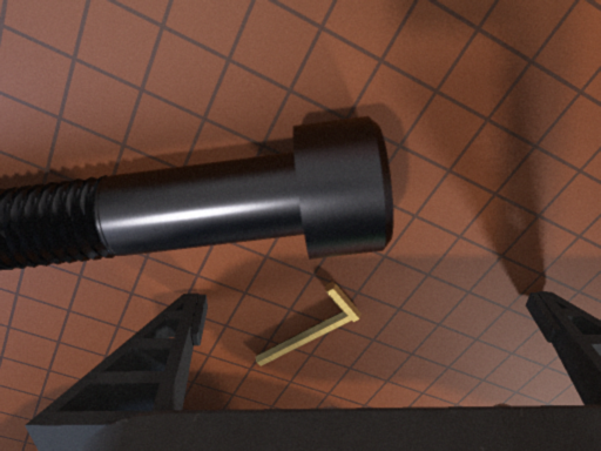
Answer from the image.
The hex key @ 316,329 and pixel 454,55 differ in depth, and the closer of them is pixel 454,55.
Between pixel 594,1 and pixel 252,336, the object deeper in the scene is pixel 252,336.
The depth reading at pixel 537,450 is 80 millimetres.
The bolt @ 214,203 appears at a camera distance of 99 millimetres.
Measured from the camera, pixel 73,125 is 114 millimetres away.
